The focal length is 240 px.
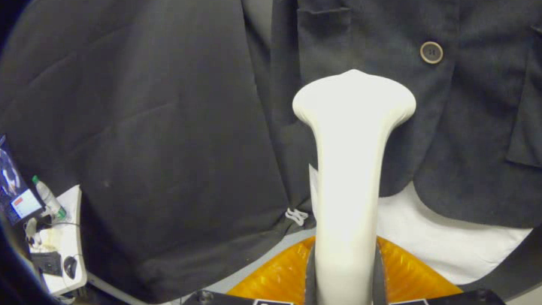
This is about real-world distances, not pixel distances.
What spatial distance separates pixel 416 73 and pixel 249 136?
898mm

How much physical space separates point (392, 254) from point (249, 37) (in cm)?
96.9

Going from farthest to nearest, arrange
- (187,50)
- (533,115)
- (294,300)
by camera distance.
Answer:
(187,50), (533,115), (294,300)

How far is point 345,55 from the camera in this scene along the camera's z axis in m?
0.251

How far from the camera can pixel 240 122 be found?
39.85 inches

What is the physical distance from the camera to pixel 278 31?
0.342m

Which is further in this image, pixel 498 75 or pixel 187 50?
pixel 187 50

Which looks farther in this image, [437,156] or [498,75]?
[437,156]

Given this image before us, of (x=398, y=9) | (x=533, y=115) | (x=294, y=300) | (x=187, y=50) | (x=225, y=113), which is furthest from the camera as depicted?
(x=225, y=113)

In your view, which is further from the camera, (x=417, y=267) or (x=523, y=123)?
(x=523, y=123)

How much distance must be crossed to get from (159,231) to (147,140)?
372 millimetres

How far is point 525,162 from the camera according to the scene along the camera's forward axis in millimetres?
133

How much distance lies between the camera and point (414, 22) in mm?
174

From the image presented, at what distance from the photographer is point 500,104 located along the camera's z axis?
14.4 cm

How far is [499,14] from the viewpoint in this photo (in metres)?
0.104

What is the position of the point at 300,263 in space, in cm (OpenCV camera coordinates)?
(1.1, 6.5, 11.2)

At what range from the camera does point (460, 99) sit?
18.0 centimetres

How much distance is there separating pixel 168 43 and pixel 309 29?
650 millimetres

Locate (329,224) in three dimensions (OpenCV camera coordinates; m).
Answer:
(0.028, 0.042, 0.116)

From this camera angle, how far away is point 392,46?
0.662 feet

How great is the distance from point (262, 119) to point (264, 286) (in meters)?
1.005

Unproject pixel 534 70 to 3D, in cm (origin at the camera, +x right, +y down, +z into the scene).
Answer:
(21.9, -8.5, 10.1)

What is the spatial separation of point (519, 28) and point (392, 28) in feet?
0.441
